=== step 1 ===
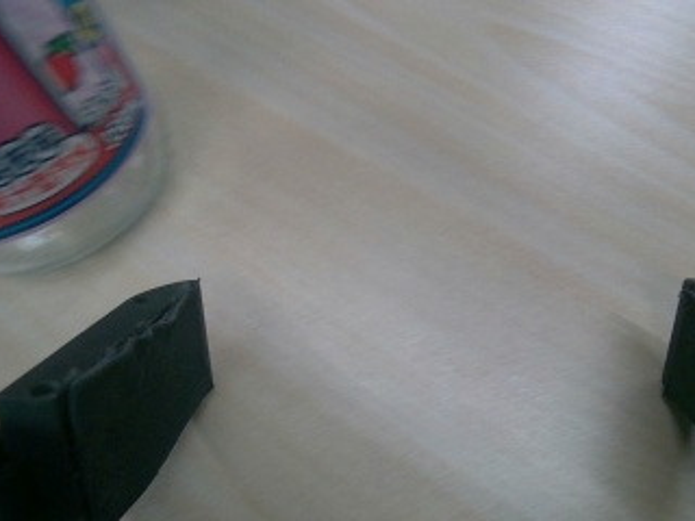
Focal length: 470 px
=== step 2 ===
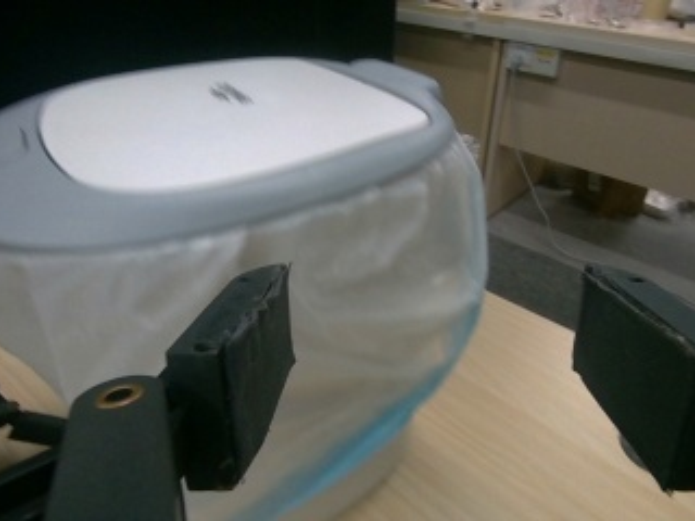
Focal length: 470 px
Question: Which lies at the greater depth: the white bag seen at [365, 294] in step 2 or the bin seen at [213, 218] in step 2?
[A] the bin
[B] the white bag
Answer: [B] the white bag

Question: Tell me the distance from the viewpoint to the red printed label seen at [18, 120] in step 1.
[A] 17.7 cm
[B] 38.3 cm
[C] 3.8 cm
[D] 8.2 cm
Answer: [D] 8.2 cm

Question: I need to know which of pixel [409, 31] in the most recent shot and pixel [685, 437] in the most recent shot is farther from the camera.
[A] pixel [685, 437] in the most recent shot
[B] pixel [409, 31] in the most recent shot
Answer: [B] pixel [409, 31] in the most recent shot

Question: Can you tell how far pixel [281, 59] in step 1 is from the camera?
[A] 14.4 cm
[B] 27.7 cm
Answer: [A] 14.4 cm

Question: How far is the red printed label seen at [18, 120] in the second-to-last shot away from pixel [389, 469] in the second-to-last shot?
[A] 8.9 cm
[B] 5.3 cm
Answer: [A] 8.9 cm

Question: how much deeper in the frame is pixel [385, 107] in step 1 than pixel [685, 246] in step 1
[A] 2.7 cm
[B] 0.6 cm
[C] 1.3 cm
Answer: [A] 2.7 cm

